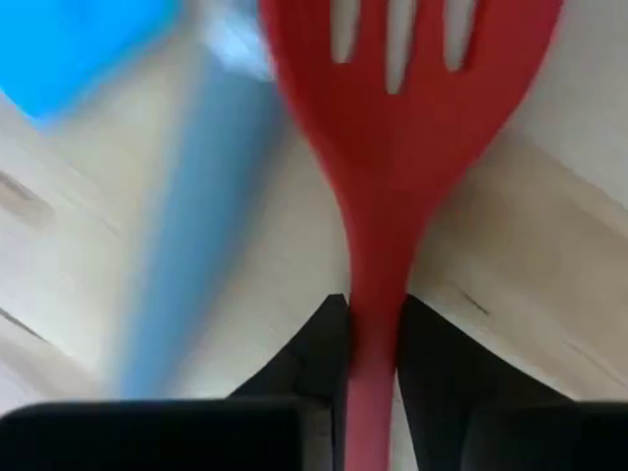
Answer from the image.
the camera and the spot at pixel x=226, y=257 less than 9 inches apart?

yes

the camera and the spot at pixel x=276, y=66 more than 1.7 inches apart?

yes

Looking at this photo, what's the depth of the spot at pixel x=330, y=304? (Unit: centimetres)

10

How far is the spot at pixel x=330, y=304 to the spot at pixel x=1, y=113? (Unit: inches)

4

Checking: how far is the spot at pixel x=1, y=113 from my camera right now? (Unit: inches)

5

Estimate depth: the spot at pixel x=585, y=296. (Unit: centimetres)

10

